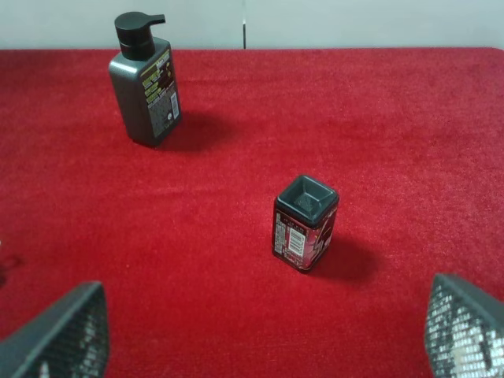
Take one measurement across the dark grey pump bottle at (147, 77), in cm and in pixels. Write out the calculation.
Real size ≈ 6.7 cm
Edges: (113, 83), (174, 73)
Size in the image = √((174 - 113)² + (83 - 73)²) = 62 px
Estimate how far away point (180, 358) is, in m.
0.382
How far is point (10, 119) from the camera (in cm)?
56.1
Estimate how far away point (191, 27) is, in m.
0.662
